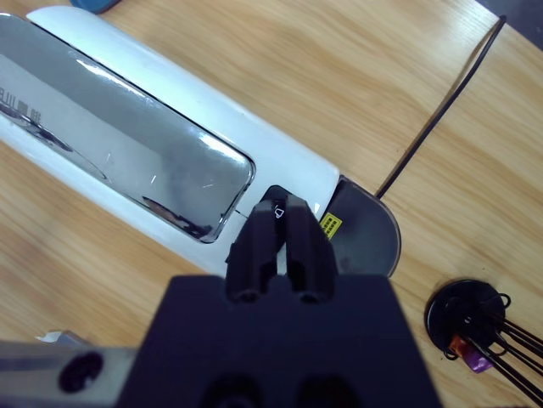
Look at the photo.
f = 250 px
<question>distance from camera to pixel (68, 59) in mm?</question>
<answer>Approximately 121 millimeters.</answer>
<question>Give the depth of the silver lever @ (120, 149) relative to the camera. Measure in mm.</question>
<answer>About 122 millimeters.</answer>
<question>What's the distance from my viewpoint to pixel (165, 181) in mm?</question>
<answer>I'd say 123 millimeters.</answer>
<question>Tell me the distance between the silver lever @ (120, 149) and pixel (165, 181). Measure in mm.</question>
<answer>Somewhere around 27 millimeters.</answer>
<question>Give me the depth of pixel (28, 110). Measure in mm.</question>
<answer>The depth is 122 millimeters.</answer>
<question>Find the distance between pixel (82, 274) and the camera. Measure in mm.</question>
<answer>It's about 360 millimeters away.</answer>
